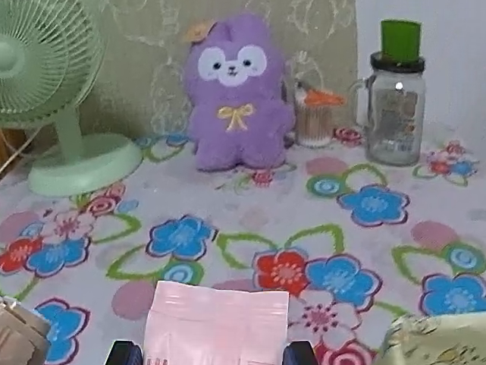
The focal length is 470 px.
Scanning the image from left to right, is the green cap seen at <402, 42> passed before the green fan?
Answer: No.
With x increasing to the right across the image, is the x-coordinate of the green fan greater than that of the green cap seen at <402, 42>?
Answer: No.
